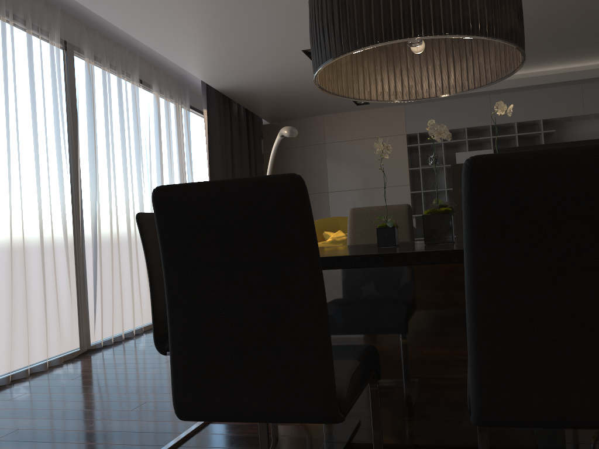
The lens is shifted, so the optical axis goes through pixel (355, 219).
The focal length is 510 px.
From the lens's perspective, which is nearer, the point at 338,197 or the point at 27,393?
the point at 27,393

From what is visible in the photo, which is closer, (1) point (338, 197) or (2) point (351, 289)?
(2) point (351, 289)

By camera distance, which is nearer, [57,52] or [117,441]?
[117,441]

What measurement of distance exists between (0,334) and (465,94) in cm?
556

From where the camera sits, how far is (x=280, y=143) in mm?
7576

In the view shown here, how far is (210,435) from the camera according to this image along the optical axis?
2193mm

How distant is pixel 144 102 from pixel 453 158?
4.08 metres

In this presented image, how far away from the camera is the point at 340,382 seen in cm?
124

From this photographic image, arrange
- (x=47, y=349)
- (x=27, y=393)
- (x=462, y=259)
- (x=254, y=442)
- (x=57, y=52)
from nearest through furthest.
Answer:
(x=462, y=259) < (x=254, y=442) < (x=27, y=393) < (x=47, y=349) < (x=57, y=52)

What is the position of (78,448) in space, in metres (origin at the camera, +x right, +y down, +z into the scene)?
(-1.16, 0.96, 2.15)

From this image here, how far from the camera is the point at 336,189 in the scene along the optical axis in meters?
7.26

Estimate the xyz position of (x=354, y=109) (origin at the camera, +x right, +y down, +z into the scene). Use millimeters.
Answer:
(-25, -1520, 7121)

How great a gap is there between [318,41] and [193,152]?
4731mm

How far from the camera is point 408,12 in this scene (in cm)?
159

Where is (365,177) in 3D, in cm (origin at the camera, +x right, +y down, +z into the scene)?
(13, -58, 717)

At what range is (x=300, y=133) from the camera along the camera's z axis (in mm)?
7451

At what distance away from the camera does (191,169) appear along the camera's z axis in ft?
19.7

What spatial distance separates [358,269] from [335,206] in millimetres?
5299

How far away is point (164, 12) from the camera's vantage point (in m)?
3.73

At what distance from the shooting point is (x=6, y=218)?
3.31 meters

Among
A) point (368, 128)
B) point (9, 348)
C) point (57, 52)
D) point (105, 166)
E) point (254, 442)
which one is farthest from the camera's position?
point (368, 128)

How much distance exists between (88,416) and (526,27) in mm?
4795

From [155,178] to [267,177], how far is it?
4.57 meters
